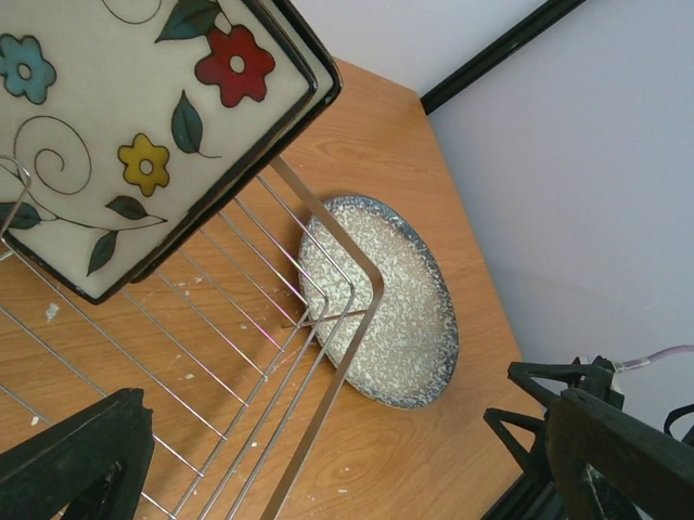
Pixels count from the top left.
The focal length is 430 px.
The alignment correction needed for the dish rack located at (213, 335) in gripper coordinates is 12cm to the left and 14cm down.
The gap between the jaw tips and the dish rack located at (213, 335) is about 30cm.
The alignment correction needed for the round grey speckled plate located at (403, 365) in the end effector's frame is 7cm to the right and 26cm down.
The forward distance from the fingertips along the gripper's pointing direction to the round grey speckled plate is 34cm.
